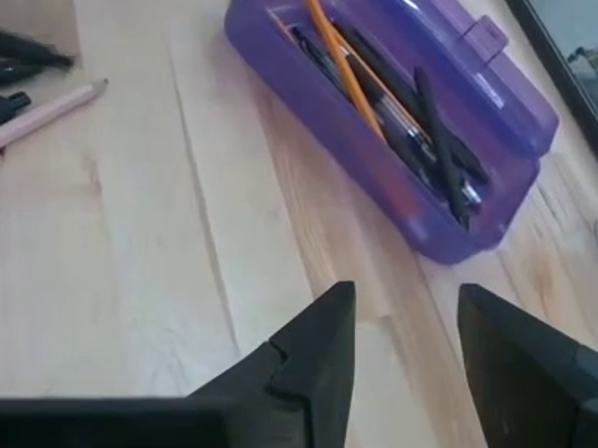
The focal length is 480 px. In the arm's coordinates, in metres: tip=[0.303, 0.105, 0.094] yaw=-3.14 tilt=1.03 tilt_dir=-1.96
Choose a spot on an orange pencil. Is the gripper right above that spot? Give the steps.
Orange pencil: at (321, 22)
Spot straight below the gripper: (231, 392)
Error right in the image: about 0.012 m
Error up in the image: about 0.211 m
Image right, in the arm's axes = (cos(yaw), sin(yaw)) = (cos(-3.14), sin(-3.14)) = (-1.000, -0.002)
Image up, in the arm's axes = (-sin(yaw), cos(yaw)) = (0.002, -1.000)
Move = error right * image right + error up * image up = 0.012 * (-1.000, -0.002) + 0.211 * (0.002, -1.000) = (-0.012, -0.211) m
Target = tip + move = (0.303, 0.105) + (-0.012, -0.211) = (0.291, -0.106) m
Distance to move = sqrt((-0.012)^2 + (-0.211)^2) = 0.211 m
Lined up (within 0.02 m)? 0.211 >= 0.02, so no
